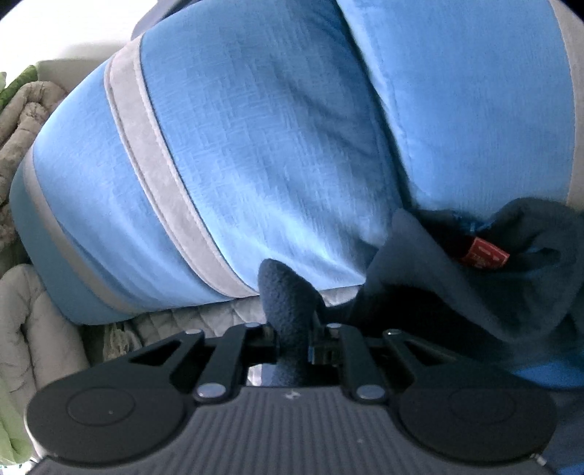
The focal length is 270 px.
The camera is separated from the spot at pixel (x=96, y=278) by 30 cm.
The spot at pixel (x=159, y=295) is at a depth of 31 cm.
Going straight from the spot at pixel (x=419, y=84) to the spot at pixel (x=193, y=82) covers 16 cm.
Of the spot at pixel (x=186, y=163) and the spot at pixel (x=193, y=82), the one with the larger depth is the spot at pixel (x=186, y=163).
